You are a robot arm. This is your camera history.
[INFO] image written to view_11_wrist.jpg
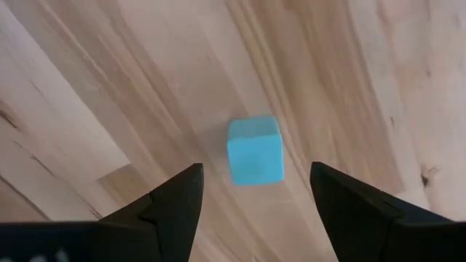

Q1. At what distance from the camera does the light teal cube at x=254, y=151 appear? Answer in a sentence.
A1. In camera coordinates, the light teal cube at x=254, y=151 has a depth of 127 mm.

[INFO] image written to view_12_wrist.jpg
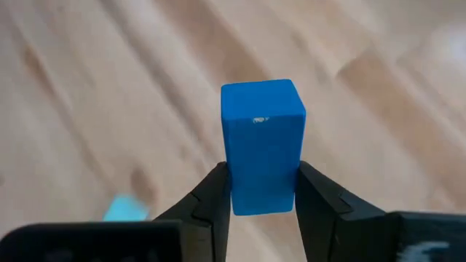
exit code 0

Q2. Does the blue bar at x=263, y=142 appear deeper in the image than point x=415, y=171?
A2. No

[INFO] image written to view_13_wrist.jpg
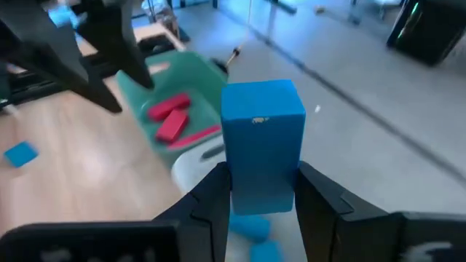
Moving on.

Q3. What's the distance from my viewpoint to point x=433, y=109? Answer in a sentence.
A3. The range from the camera to point x=433, y=109 is 1754 mm.

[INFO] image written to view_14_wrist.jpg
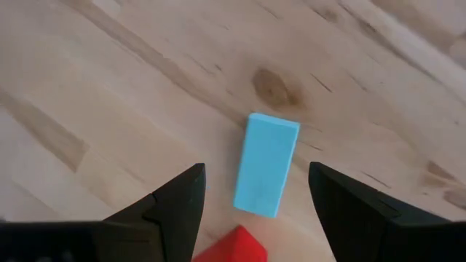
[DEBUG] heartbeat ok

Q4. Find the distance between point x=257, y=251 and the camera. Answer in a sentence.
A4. Measured from the camera, point x=257, y=251 is 163 mm away.

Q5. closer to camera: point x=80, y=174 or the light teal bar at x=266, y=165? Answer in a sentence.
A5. Of point x=80, y=174 and the light teal bar at x=266, y=165, the shallower in depth is the light teal bar at x=266, y=165.

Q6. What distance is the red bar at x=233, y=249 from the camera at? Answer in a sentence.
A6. The distance from the camera to the red bar at x=233, y=249 is 151 mm.

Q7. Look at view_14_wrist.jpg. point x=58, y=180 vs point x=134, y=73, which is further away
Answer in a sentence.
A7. Between point x=58, y=180 and point x=134, y=73, the greater distance from the camera belongs to point x=58, y=180.

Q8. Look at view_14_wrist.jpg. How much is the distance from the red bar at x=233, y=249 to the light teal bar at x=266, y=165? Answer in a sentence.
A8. The segment joining the red bar at x=233, y=249 and the light teal bar at x=266, y=165 has a length of 60 mm.

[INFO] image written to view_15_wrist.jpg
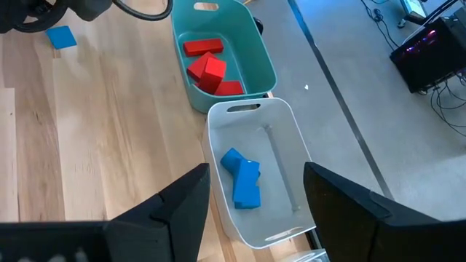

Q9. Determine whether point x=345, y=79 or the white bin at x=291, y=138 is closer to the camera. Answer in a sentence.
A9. Between point x=345, y=79 and the white bin at x=291, y=138, the one that comes first in depth is the white bin at x=291, y=138.

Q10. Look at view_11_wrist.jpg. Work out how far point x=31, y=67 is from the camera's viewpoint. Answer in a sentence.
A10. From where the picture was taken, point x=31, y=67 is about 141 mm away.

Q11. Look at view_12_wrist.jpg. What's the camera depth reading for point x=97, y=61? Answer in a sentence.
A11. Point x=97, y=61 has a depth from the camera of 241 mm.

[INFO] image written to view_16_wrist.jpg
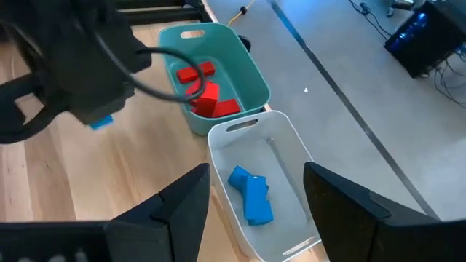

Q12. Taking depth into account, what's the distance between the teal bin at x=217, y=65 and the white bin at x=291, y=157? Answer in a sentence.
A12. The vector from the teal bin at x=217, y=65 to the white bin at x=291, y=157 has a length of 252 mm.

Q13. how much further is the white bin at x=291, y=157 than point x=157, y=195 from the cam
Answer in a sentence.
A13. Subtracting the depth of point x=157, y=195 from that of the white bin at x=291, y=157 gives 318 mm.

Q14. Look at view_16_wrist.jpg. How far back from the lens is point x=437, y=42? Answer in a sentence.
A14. The depth of point x=437, y=42 is 2048 mm.

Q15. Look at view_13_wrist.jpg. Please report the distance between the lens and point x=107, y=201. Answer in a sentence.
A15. Point x=107, y=201 is at a depth of 318 mm.

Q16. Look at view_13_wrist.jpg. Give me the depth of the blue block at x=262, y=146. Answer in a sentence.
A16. Relative to the camera, the blue block at x=262, y=146 sits at a depth of 88 mm.

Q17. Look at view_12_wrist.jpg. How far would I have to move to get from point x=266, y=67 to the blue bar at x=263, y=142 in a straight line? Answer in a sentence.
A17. From point x=266, y=67 to the blue bar at x=263, y=142 it is 146 mm.

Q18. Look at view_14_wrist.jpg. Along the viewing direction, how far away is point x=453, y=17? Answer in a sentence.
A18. The scene depth at point x=453, y=17 is 117 mm.

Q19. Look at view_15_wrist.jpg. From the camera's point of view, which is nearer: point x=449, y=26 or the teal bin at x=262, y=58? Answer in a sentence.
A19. Weighing point x=449, y=26 against the teal bin at x=262, y=58 for camera distance, the nearer is the teal bin at x=262, y=58.

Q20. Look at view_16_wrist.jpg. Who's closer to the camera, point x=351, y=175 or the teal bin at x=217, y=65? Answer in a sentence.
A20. In the comparison between point x=351, y=175 and the teal bin at x=217, y=65, the closer to the camera is the teal bin at x=217, y=65.

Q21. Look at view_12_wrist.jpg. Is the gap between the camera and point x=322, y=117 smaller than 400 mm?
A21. Yes

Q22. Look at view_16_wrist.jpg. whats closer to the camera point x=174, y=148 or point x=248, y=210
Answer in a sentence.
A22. Of point x=174, y=148 and point x=248, y=210, nearest the camera position is point x=248, y=210.

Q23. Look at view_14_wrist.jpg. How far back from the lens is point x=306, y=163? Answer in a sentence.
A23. The range from the camera to point x=306, y=163 is 151 mm.

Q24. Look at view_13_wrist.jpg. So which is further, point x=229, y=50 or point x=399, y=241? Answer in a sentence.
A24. Of the pair point x=229, y=50 and point x=399, y=241, the one farther out is point x=229, y=50.

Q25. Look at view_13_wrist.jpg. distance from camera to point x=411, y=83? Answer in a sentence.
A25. The z-distance from the camera to point x=411, y=83 is 1971 mm.

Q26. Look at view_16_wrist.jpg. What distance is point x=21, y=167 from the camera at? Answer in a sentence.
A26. The estimated depth of point x=21, y=167 from the camera is 324 mm.

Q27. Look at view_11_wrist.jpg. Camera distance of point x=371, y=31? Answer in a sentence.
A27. The distance between the lens and point x=371, y=31 is 136 mm.

